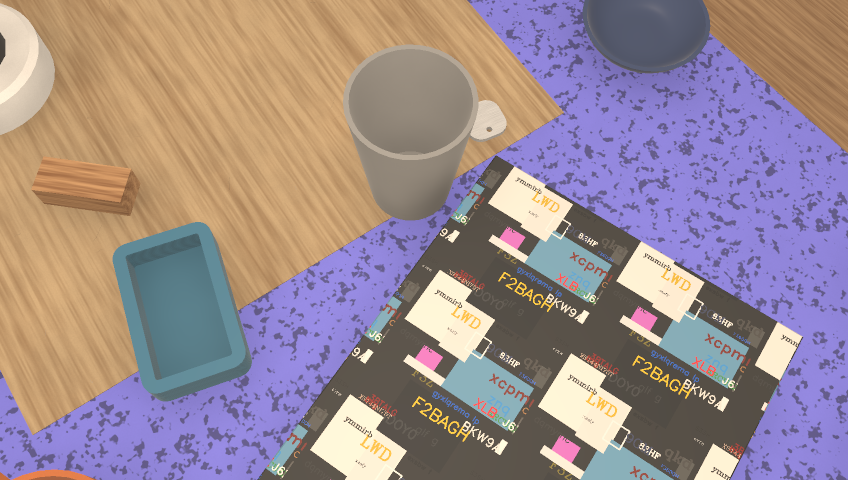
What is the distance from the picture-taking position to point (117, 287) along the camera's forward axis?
510mm

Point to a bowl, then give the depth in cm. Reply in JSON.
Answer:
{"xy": [647, 32], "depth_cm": 58.8}

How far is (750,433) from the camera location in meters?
0.43

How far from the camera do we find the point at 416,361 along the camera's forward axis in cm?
43.9

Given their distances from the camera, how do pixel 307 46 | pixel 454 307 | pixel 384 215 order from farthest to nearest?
1. pixel 307 46
2. pixel 384 215
3. pixel 454 307

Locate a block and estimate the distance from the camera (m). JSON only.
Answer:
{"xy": [86, 186], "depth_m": 0.514}

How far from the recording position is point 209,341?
494mm

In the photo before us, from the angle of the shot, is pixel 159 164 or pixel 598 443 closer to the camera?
pixel 598 443

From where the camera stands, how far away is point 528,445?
1.387 feet

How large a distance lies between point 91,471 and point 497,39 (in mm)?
381

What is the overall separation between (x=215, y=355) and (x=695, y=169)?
32.9 cm

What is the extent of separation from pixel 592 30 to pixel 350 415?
1.043 ft

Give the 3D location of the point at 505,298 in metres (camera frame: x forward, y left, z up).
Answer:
(0.454, -0.044, -0.032)

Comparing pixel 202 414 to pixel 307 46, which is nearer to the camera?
pixel 202 414

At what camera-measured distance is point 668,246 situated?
52.8 cm

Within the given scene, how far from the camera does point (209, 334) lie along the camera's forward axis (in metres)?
0.50

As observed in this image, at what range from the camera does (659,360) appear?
0.44m

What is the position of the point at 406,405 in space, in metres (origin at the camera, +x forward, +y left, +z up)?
(0.430, 0.009, -0.085)

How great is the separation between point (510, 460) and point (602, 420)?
0.05m
